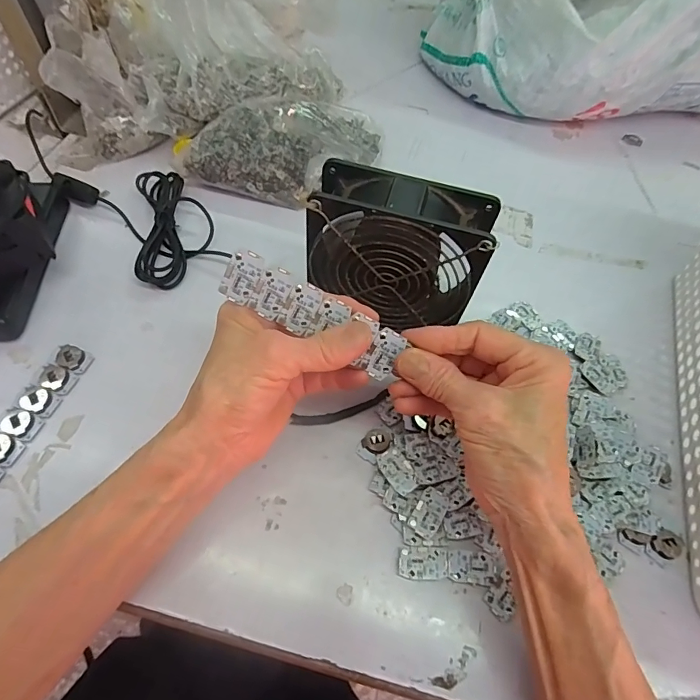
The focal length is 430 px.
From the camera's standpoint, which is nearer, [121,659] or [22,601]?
[22,601]

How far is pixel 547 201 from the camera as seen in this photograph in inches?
18.06

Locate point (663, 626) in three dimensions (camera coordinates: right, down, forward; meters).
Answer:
(0.186, 0.164, 0.255)

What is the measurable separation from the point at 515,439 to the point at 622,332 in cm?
24.8

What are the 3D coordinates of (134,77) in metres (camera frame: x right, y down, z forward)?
(-0.208, -0.263, 0.415)

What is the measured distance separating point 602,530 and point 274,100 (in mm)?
449

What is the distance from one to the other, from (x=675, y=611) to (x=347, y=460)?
218 mm

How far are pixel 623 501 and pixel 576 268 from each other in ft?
0.733

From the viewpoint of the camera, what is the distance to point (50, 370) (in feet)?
1.003

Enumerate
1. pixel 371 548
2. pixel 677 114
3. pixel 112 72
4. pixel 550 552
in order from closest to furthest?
pixel 550 552
pixel 371 548
pixel 112 72
pixel 677 114

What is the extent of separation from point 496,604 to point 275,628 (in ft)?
0.422

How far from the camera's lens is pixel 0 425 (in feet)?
0.935

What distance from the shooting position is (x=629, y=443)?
303mm

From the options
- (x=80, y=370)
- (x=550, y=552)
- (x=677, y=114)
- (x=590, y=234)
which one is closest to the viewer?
(x=550, y=552)

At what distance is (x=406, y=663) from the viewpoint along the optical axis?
9.41 inches

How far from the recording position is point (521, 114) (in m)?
0.516

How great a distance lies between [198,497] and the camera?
0.739ft

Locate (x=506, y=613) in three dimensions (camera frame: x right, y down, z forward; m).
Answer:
(0.091, 0.153, 0.250)

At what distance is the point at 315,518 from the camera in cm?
27.4

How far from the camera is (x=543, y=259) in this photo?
41.6 centimetres

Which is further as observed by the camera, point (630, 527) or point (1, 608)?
point (630, 527)

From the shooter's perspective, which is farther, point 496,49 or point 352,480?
point 496,49

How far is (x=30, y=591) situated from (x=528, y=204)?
49.8 cm
